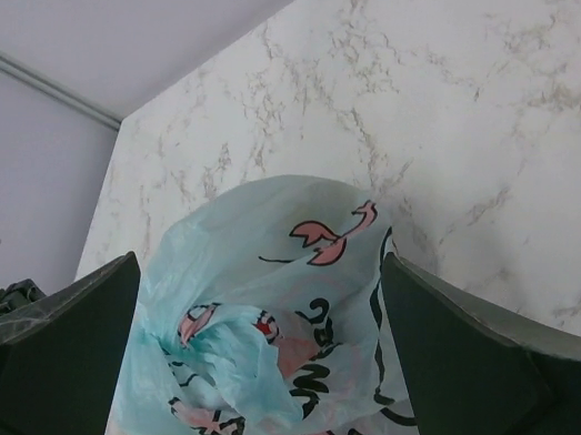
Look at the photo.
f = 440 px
### In terms of distance from the camera, does the surface at column 476, row 13 exceed the surface at column 404, row 337?
yes

### How far from the camera would you say the surface at column 563, row 206 is, in centimeters? No need to be exact.
31 centimeters

### Okay, the surface at column 492, row 425 versus the surface at column 104, row 280: which one's closer to the camera?
the surface at column 492, row 425

### Who's farther from the camera here, the surface at column 54, row 366 or the surface at column 307, row 340?
the surface at column 307, row 340

